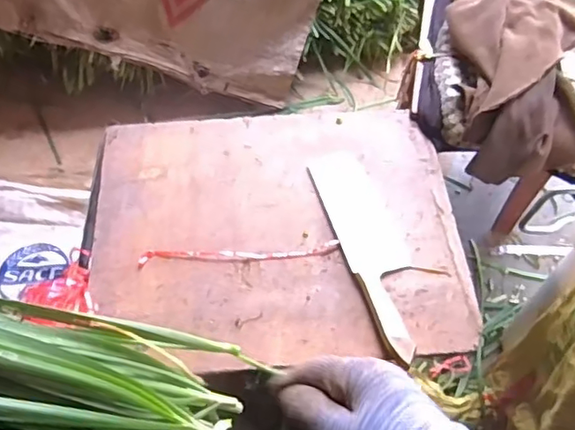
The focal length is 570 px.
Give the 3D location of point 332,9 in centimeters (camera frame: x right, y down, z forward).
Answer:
(9.0, -40.7, 112.0)

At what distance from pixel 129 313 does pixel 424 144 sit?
0.437 metres

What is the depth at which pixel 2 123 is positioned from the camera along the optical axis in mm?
1096

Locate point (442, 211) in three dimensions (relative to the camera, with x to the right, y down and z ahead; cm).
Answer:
(19.4, -0.5, 71.1)

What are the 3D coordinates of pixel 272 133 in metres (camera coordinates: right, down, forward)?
(-0.021, -0.111, 0.773)

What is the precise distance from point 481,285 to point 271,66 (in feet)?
1.825

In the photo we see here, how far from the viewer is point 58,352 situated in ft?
0.963

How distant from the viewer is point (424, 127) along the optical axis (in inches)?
30.79

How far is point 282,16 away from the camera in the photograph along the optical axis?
1.048 meters

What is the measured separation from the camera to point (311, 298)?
65.0cm

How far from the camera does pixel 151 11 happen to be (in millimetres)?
1004

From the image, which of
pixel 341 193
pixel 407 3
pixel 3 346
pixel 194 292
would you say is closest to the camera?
pixel 3 346

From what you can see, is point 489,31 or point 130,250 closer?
point 130,250

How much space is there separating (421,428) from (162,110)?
89.8cm

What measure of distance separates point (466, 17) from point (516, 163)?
290 mm

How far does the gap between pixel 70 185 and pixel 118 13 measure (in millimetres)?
314

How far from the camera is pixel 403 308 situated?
0.643 metres

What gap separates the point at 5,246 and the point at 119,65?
0.373m

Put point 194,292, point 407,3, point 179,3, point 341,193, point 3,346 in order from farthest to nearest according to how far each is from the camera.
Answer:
point 407,3
point 179,3
point 341,193
point 194,292
point 3,346

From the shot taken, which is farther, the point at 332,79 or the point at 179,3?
the point at 332,79

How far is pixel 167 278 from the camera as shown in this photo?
666mm

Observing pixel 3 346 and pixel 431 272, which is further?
pixel 431 272

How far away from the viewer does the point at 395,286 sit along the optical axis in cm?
65.5
